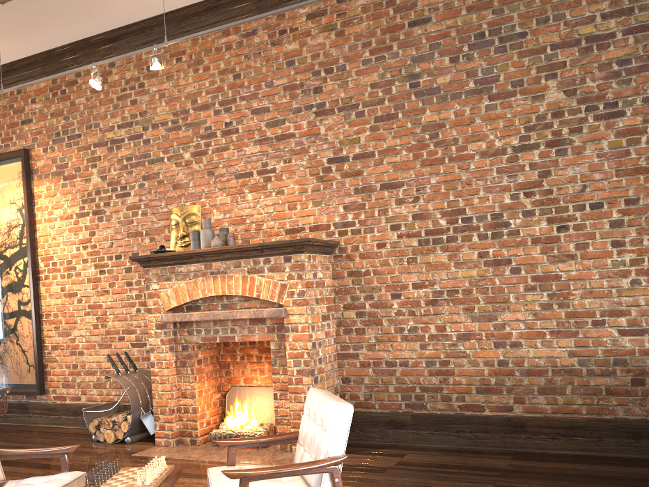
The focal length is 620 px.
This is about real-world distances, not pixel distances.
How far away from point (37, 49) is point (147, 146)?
181 cm

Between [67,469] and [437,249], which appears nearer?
[67,469]

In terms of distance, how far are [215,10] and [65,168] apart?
2639 millimetres

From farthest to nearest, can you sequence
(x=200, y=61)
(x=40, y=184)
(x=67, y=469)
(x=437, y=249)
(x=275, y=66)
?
(x=40, y=184) → (x=200, y=61) → (x=275, y=66) → (x=437, y=249) → (x=67, y=469)

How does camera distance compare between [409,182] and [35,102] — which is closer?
[409,182]

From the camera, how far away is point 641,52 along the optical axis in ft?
15.7

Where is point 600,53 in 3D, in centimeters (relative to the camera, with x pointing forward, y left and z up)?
(492, -215, 147)

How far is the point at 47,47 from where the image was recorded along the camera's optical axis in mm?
7310

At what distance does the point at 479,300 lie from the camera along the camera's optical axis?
5223mm

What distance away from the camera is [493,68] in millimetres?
5286

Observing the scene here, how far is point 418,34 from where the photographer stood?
5.59 metres

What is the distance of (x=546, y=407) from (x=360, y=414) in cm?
167

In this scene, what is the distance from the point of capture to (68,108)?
7.47 meters

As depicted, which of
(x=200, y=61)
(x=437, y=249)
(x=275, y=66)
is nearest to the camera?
(x=437, y=249)

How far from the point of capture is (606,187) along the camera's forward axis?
4836 millimetres

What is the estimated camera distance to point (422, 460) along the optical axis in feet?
16.1

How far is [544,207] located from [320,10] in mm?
2813

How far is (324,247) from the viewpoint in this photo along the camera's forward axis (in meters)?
5.66

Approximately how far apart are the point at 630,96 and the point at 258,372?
13.4ft

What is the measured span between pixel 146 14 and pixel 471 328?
458cm

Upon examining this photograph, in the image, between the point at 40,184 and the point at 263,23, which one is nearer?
the point at 263,23

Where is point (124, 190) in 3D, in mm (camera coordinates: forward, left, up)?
(7051, 2242, 584)

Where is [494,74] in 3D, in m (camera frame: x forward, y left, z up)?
(5.28, -1.42, 1.40)
